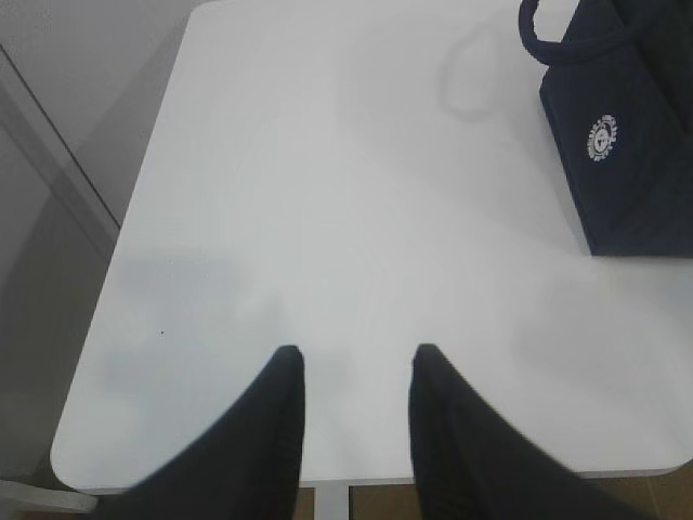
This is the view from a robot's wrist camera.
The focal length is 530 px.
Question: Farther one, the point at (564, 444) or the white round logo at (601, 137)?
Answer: white round logo at (601, 137)

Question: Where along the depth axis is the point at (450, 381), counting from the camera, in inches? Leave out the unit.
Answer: 3.9

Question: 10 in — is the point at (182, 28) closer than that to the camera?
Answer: No

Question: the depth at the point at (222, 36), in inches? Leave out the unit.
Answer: 23.0

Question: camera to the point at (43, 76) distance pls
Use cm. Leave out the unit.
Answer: 64.5

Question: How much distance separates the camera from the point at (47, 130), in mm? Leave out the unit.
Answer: 699

